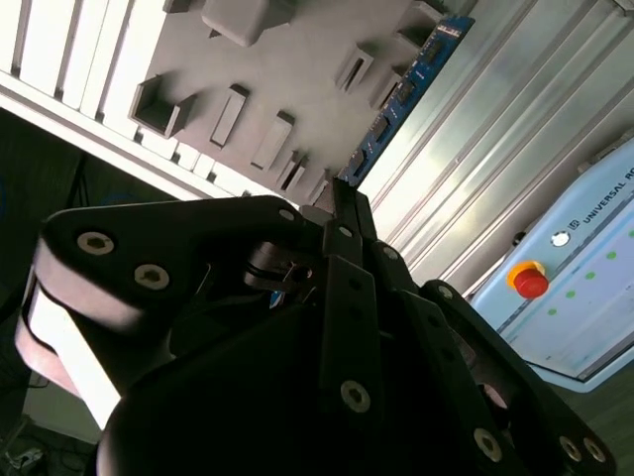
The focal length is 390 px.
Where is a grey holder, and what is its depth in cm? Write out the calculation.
Position in the image: (153, 113)
Opposite edges: (135, 93), (187, 118)
Size in pixels = sqrt((187 - 135)^2 + (118 - 93)^2) = 58 px
Real size: about 4.7 cm
Depth = focal length * real size / size in pixels = 390 * 4.7 / 58 = 31.6 cm
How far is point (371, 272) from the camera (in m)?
0.124
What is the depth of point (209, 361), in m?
0.068
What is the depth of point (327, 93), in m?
0.347
